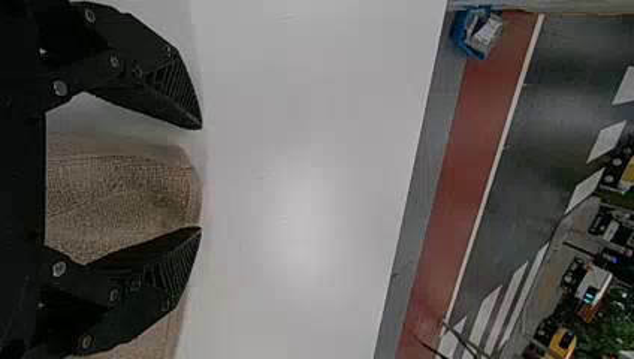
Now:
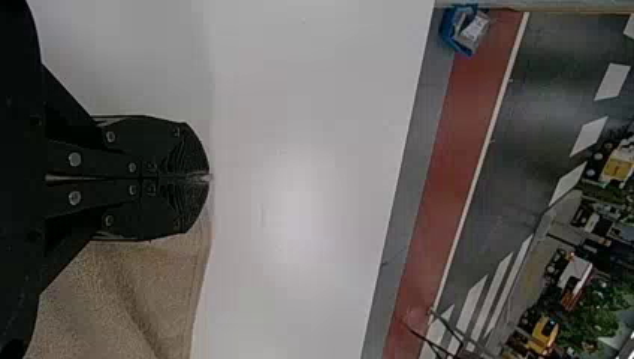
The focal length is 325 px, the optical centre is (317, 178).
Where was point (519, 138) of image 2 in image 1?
[534, 144]
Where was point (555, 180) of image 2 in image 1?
[572, 186]
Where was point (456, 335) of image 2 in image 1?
[469, 348]
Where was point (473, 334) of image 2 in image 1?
[486, 346]
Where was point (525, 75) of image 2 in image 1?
[540, 79]
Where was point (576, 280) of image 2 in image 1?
[595, 290]
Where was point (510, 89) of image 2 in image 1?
[524, 93]
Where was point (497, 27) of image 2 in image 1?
[510, 30]
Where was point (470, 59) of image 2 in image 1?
[482, 62]
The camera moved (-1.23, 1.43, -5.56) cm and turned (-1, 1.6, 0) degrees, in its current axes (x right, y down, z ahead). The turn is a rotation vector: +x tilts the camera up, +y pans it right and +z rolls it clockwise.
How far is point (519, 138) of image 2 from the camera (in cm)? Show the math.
Same point in image 1: (534, 144)
Lens distortion: small
Corrected for the turn = (534, 144) rotated by (1, -1.6, 0) degrees = (522, 139)
Disparity in x = 522 - 519 = 3 px, too small to triangulate
Estimated depth: about 333.8 cm
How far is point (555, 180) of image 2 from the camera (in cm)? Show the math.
Same point in image 1: (572, 186)
Lens distortion: small
Corrected for the turn = (572, 186) rotated by (1, -1.6, 0) degrees = (558, 180)
Disparity in x = 558 - 555 = 3 px, too small to triangulate
Estimated depth: about 529.7 cm
